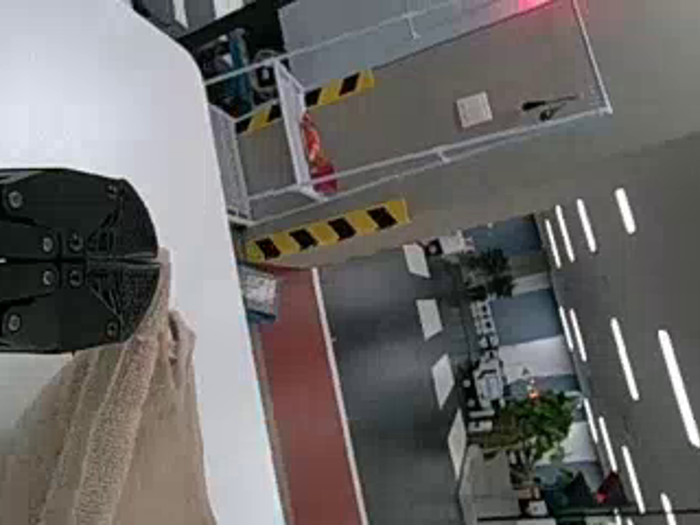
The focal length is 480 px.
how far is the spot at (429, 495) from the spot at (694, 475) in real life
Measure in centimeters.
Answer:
About 337.3 cm.
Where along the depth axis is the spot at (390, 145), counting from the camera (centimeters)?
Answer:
208.4 cm or so.
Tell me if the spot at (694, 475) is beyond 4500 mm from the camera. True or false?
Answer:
true
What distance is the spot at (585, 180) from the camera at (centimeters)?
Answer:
Looks like 210.1 cm.
